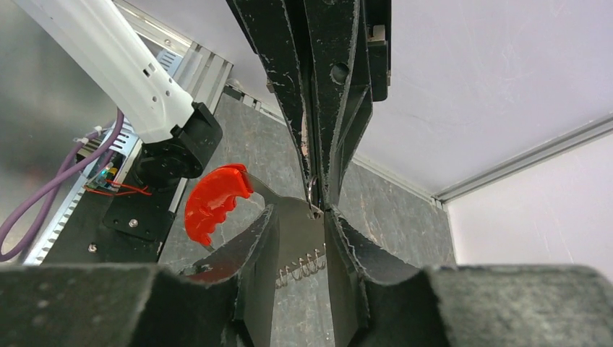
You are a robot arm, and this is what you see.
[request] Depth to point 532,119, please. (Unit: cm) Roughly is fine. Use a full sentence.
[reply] The range from the camera to point 532,119 is 70 cm.
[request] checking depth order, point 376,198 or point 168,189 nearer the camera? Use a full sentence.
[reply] Measured from the camera, the closer of point 376,198 and point 168,189 is point 168,189.
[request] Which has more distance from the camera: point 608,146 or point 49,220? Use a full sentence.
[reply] In terms of distance to the camera, between point 49,220 and point 608,146 the larger belongs to point 608,146.
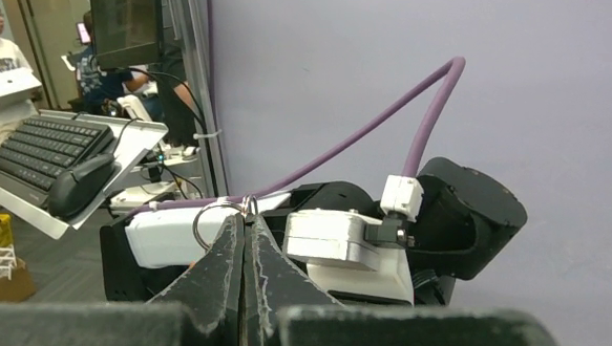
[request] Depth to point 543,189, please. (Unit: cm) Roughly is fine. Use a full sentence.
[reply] The range from the camera to point 543,189 is 62 cm.
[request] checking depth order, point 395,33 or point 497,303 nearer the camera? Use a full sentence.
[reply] Measured from the camera, the closer of point 395,33 and point 497,303 is point 395,33.
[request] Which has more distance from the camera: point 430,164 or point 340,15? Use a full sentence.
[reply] In terms of distance to the camera, between point 340,15 and point 430,164 the larger belongs to point 340,15.
